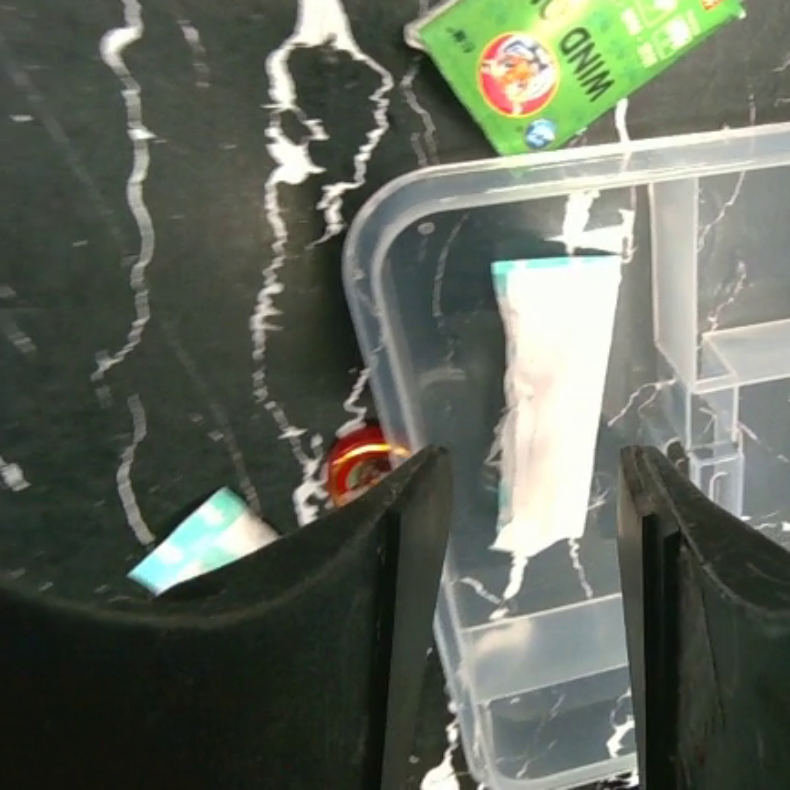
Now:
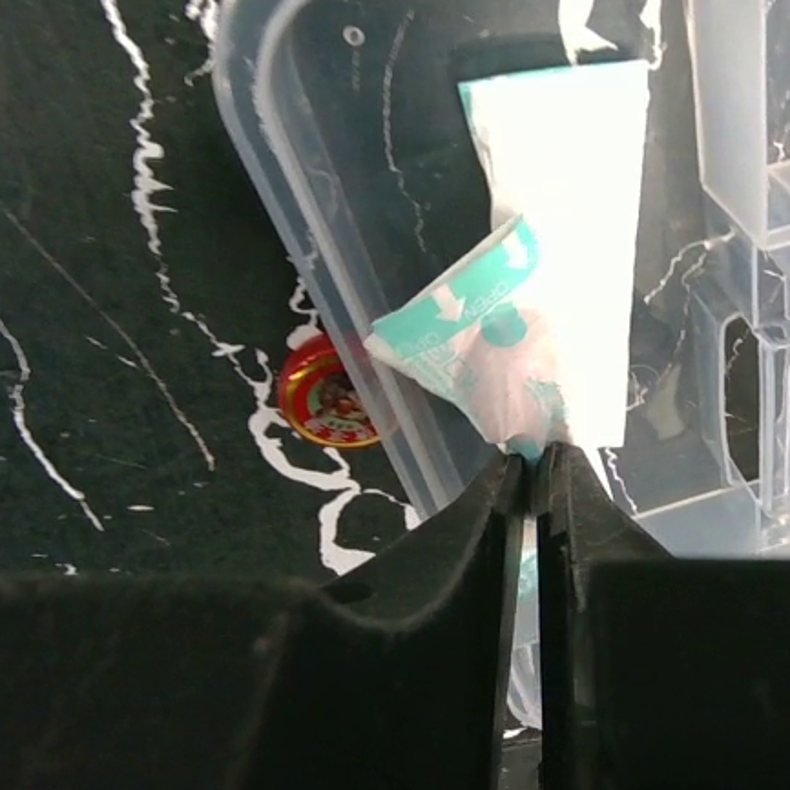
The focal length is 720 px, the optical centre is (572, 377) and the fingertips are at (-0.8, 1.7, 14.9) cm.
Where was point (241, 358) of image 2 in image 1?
[302, 440]
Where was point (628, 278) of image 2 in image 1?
[598, 406]
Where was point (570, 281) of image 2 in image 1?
[554, 404]
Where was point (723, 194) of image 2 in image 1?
[669, 351]
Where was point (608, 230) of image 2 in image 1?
[586, 370]
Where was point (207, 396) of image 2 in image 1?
[267, 468]
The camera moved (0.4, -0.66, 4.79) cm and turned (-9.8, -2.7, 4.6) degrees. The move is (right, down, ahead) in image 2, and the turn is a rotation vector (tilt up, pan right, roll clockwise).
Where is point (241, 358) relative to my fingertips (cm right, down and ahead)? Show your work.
Same point in image 1: (302, 440)
Lens distortion: small
With the camera's turn undone = (302, 440) rotated by (9.8, 2.7, -4.6) degrees = (342, 336)
Disparity in x = 342 - 241 = 101 px
Pixels from centre = 342 - 572 = -230 px
Depth = (focal length × move right - pixels from centre × move ahead) / disparity = (720 × 0.4 - (-230) × 4.79) / 101 = (288 - (-1101.7)) / 101 = 1389.7 / 101 = 13.8 cm
Right of the camera = (x - centre x) × depth / focal length = (241 - 572) × 13.8 / 720 = -6.3 cm
Down from the camera = (y - centre y) × depth / focal length = (358 - 377) × 13.8 / 720 = -0.4 cm
From the fingertips = (right, down, depth) - fingertips = (-6.3, -0.4, 13.8) - (-0.8, 1.7, 14.9) = (-5.5, -2.1, -1.1) cm
Is that point where the fingertips would close? no
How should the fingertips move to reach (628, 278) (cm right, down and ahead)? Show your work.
Same point in image 1: (598, 406)
Lens distortion: small
With the camera's turn undone = (598, 406) rotated by (9.8, 2.7, -4.6) degrees = (630, 279)
Disparity in x = 630 - 628 = 2 px, too small to triangulate
Estimated depth ≈ 14.0 cm
Right of the camera = (x - centre x) × depth / focal length = (628 - 572) × 14.0 / 720 = 1.1 cm
Down from the camera = (y - centre y) × depth / focal length = (278 - 377) × 14.0 / 720 = -1.9 cm
From the fingertips = (right, down, depth) - fingertips = (1.1, -1.9, 14.0) - (-0.8, 1.7, 14.9) = (1.9, -3.6, -0.9) cm
Is that point where the fingertips would close? no
